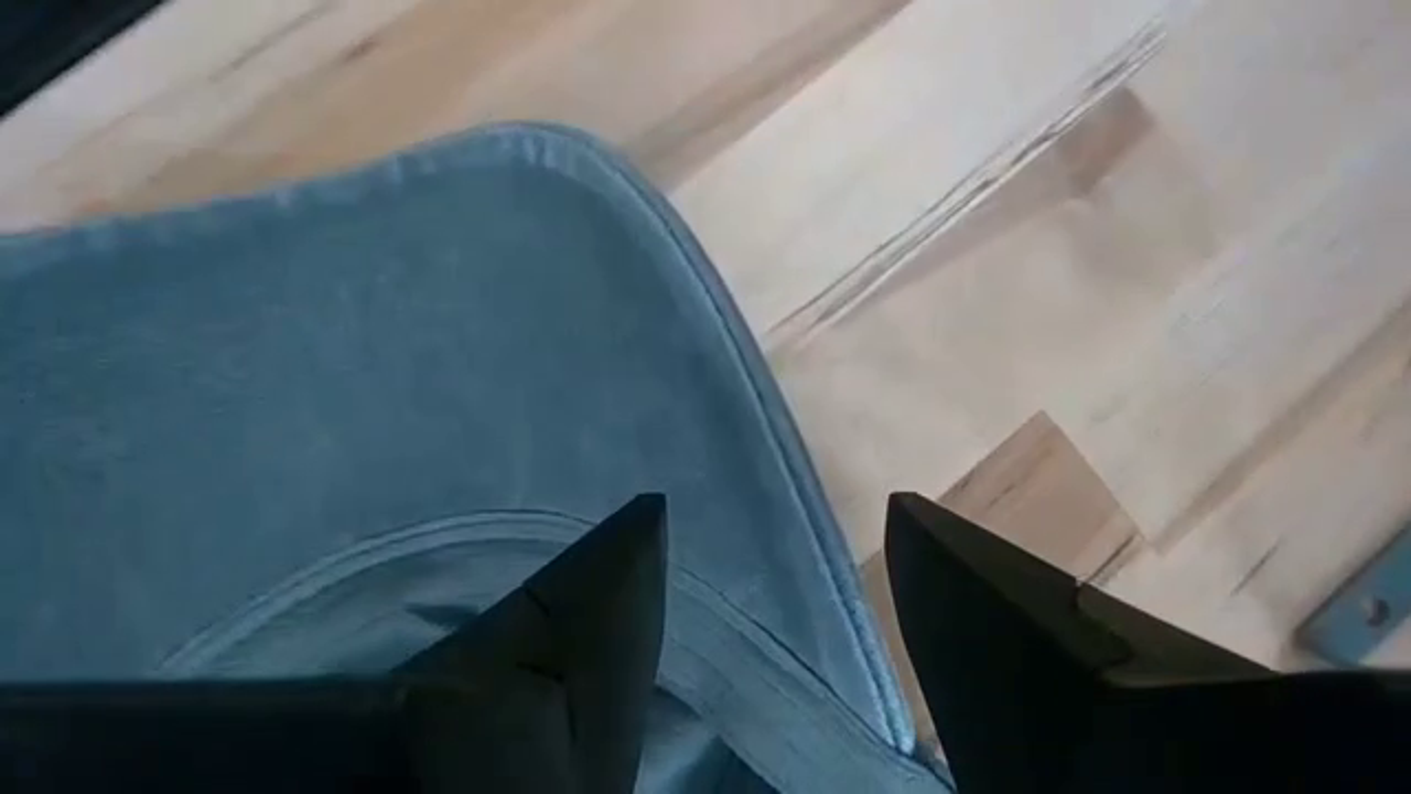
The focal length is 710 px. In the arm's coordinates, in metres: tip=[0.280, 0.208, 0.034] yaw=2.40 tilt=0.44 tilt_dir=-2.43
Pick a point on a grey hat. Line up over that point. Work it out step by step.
Grey hat: pixel (378, 398)
Going straight down, the gripper lands at: (759, 503)
Gap right in the image ≈ -0.078 m
Gap up in the image ≈ 0.020 m
Image right, in the arm's axes = (cos(yaw), sin(yaw)) = (cos(2.40), sin(2.40)) = (-0.737, 0.675)
Image up, in the arm's axes = (-sin(yaw), cos(yaw)) = (-0.675, -0.737)
Move = gap right × image right + gap up × image up = -0.078 × (-0.737, 0.675) + 0.020 × (-0.675, -0.737) = (0.044, -0.067) m
Goal = tip + move = (0.280, 0.208) + (0.044, -0.067) = (0.324, 0.141) m
Distance to move = √(0.044² + (-0.067)²) = 0.080 m
Lined up to begin with (within 0.02 m)? 0.080 ≥ 0.02, so no
